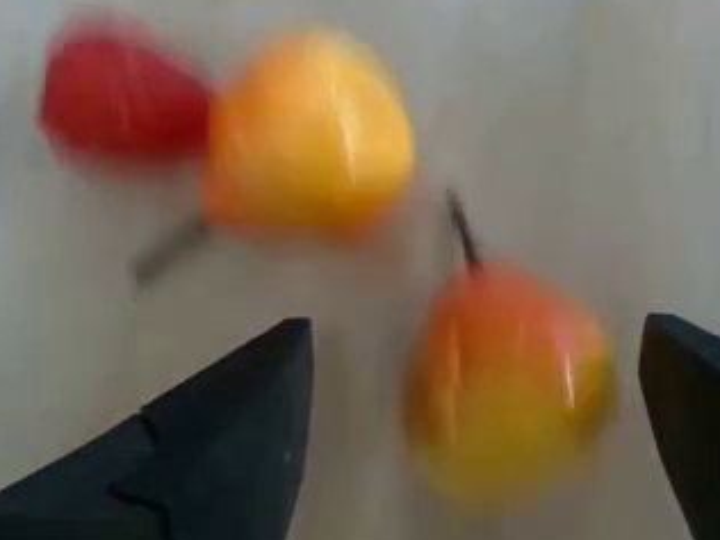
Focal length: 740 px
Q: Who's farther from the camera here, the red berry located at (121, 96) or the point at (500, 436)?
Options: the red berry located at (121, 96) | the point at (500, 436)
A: the red berry located at (121, 96)
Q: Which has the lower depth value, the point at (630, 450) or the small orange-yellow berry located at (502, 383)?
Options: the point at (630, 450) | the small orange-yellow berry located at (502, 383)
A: the small orange-yellow berry located at (502, 383)
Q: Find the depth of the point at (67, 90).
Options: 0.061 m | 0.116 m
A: 0.116 m
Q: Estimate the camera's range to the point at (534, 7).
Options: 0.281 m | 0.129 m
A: 0.129 m
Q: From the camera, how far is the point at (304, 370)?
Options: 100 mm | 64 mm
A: 100 mm
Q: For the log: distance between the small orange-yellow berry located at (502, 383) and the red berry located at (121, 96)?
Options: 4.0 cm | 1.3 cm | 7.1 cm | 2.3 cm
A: 7.1 cm
